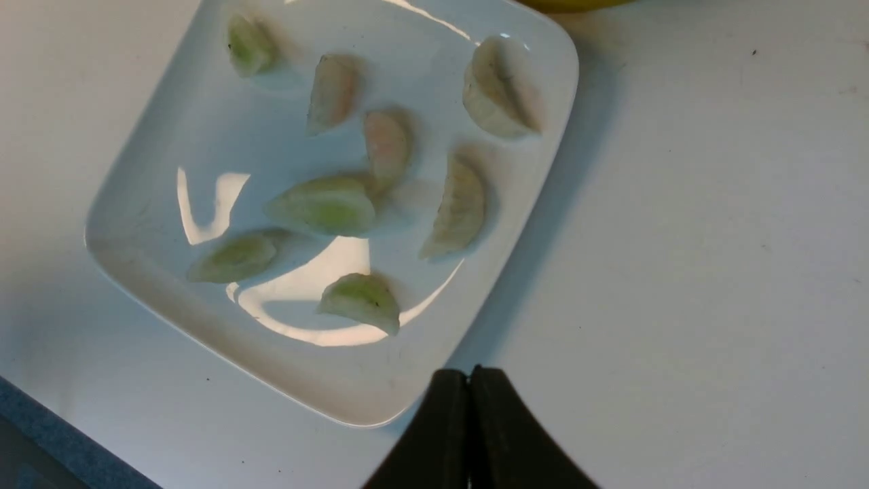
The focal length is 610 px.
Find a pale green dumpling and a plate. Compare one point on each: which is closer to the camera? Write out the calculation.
Pale green dumpling: at (357, 299), depth ≈ 32.0 cm
Plate: at (218, 151), depth ≈ 36.9 cm
Comparison: 32.0 < 36.9
Answer: pale green dumpling
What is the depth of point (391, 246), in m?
0.333
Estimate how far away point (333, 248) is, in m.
0.342
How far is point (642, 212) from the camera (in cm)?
30.7
